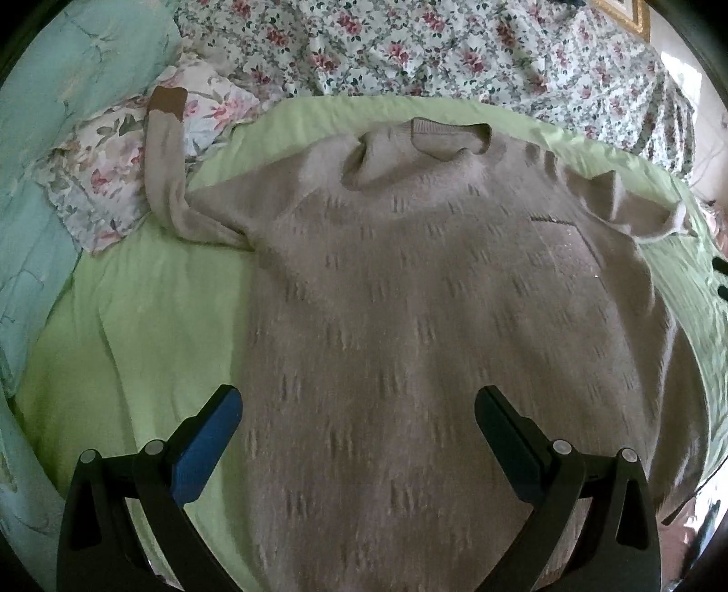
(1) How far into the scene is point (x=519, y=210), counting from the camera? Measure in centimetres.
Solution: 28.1 cm
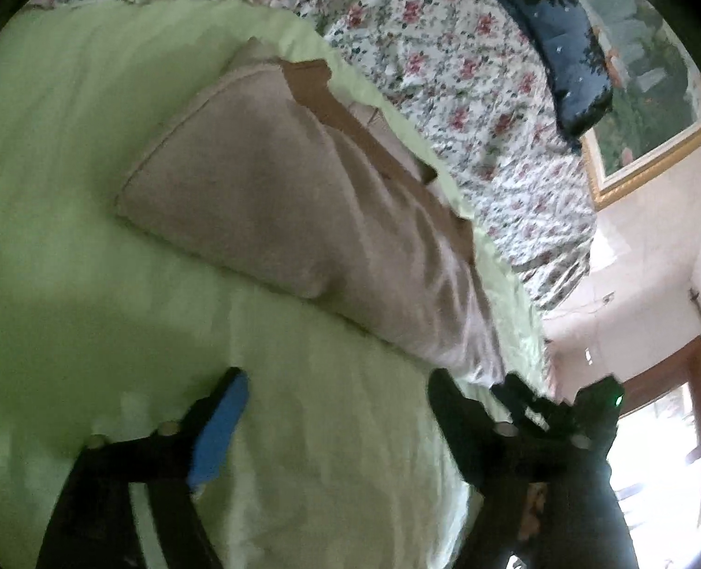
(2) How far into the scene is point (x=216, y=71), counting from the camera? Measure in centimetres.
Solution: 17.4 cm
